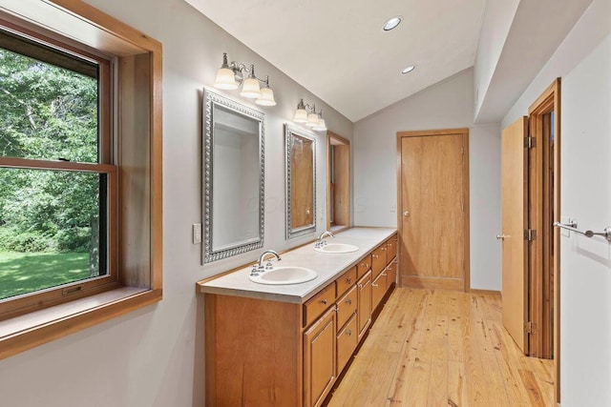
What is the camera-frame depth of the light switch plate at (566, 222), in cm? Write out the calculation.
Edge pixels: (569, 217), (565, 237)
True size parallel to the image plane: about 10.8 cm
Size in pixels = sqrt((569 - 565)^2 + (237 - 217)^2) = 20 px
Focal length: about 380 px
Distance from the camera = focal length * true size / size in pixels = 380 * 10.8 / 20 = 205.2 cm
